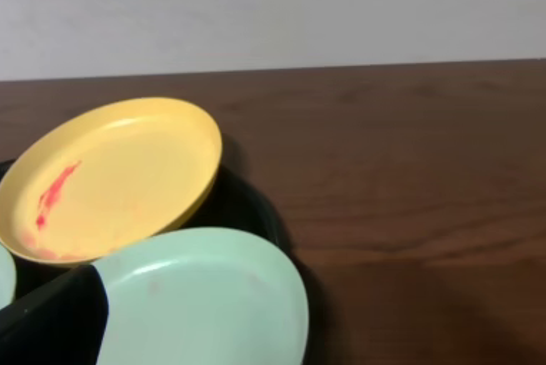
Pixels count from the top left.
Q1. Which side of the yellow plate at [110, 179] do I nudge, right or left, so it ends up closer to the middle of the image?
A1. left

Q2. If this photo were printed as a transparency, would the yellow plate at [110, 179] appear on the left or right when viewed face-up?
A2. left

